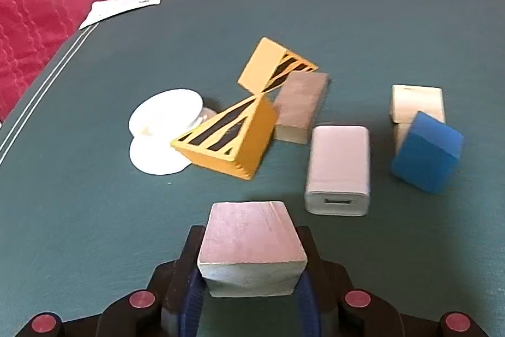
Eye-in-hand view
In this photo, of the plain wooden block at (252, 253) and the blue cube at (428, 156), the one closer to the camera is the plain wooden block.
Side to side, the width of the plain wooden block at (252, 253) is about 1.2 inches.
